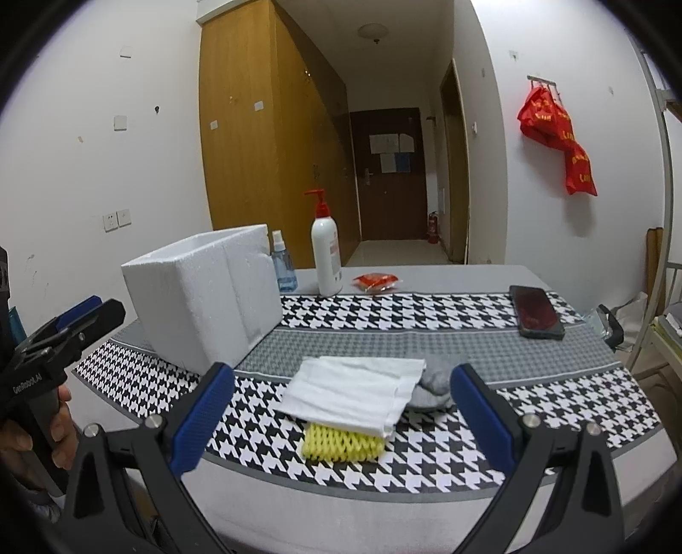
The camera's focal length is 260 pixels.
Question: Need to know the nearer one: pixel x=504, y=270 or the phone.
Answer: The phone

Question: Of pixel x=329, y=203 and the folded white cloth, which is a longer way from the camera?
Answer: Pixel x=329, y=203

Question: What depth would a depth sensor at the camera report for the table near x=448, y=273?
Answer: Approximately 54.1cm

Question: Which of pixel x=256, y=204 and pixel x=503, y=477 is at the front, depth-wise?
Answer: Pixel x=503, y=477

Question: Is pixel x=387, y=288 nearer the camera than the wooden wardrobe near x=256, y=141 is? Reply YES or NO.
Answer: YES

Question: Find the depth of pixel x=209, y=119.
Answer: Approximately 132.6cm

